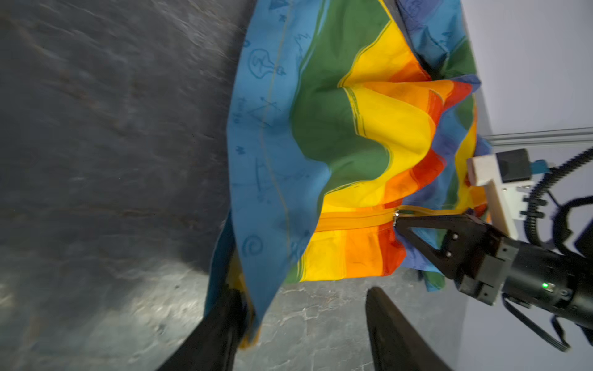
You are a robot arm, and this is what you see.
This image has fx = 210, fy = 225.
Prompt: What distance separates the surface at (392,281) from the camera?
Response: Approximately 30.2 cm.

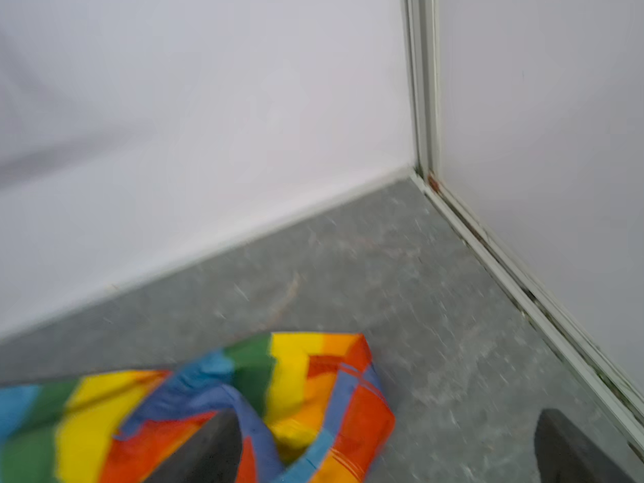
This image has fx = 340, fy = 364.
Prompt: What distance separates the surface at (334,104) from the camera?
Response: Approximately 46.5 cm.

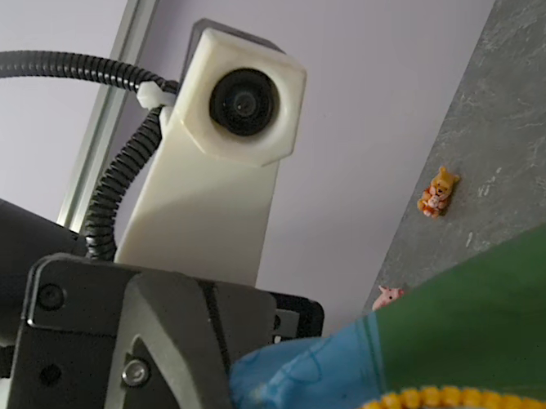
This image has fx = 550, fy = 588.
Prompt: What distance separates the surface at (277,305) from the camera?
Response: Approximately 18.7 cm.

